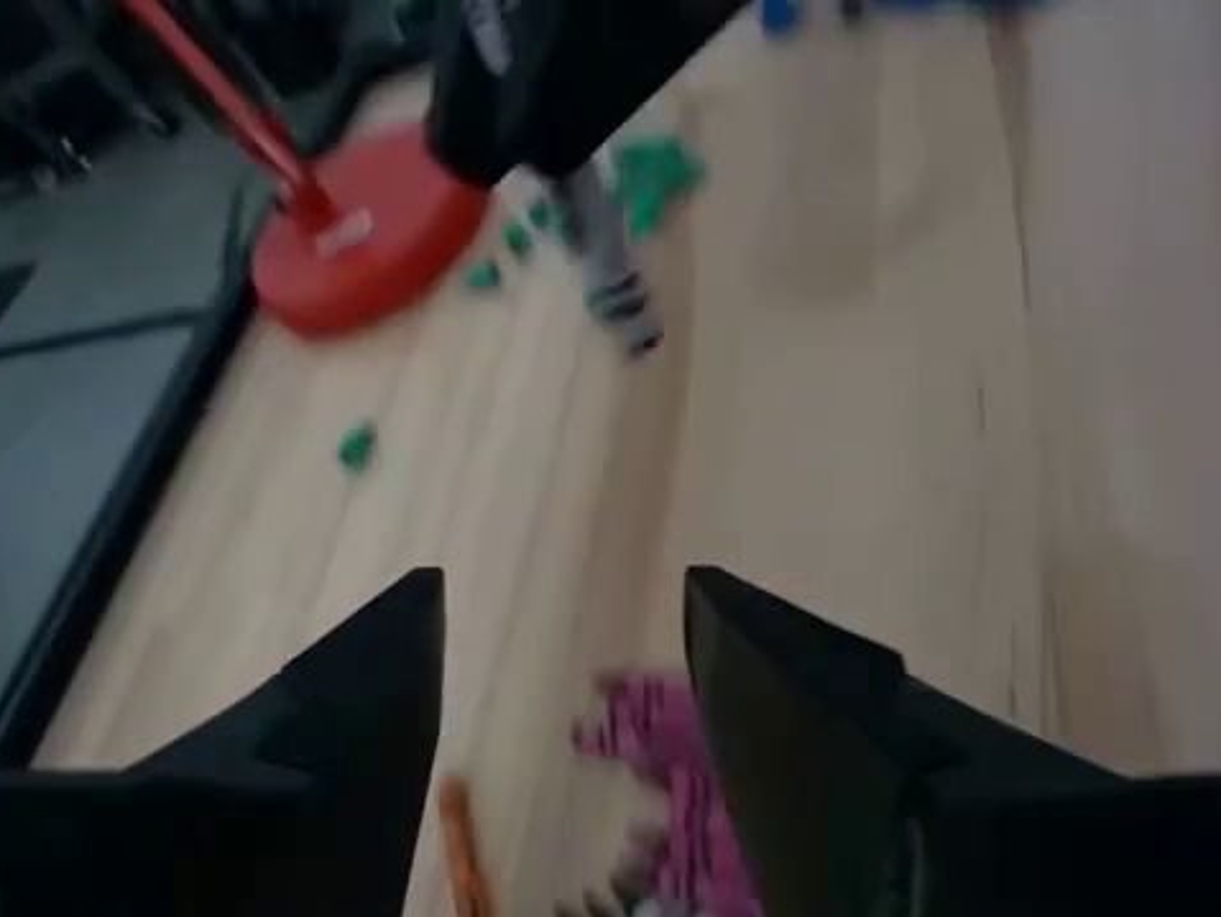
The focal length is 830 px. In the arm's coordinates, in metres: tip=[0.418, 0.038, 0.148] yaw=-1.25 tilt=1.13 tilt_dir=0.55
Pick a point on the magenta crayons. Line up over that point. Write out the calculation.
Magenta crayons: pixel (650, 729)
Spot straight below the gripper: (802, 891)
Offset right in the image ≈ -0.031 m
Offset up in the image ≈ 0.045 m
Image right, in the arm's axes = (cos(yaw), sin(yaw)) = (cos(-1.25), sin(-1.25)) = (0.315, -0.949)
Image up, in the arm's axes = (-sin(yaw), cos(yaw)) = (0.949, 0.315)
Move = offset right × image right + offset up × image up = -0.031 × (0.315, -0.949) + 0.045 × (0.949, 0.315) = (0.033, 0.044) m
Goal = tip + move = (0.418, 0.038) + (0.033, 0.044) = (0.451, 0.082) m
Distance to move = √(0.033² + 0.044²) = 0.055 m
Lined up already (within 0.02 m)? 0.055 ≥ 0.02, so no
